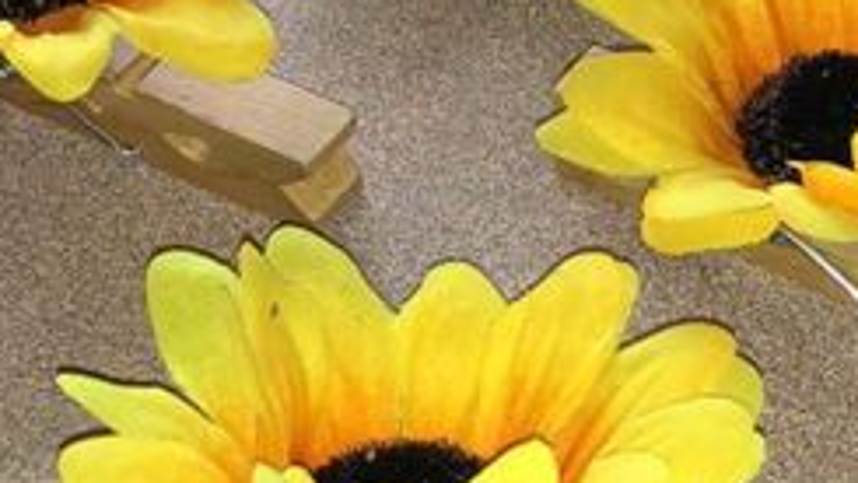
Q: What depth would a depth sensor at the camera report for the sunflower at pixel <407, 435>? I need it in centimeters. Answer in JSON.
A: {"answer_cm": 46.4}
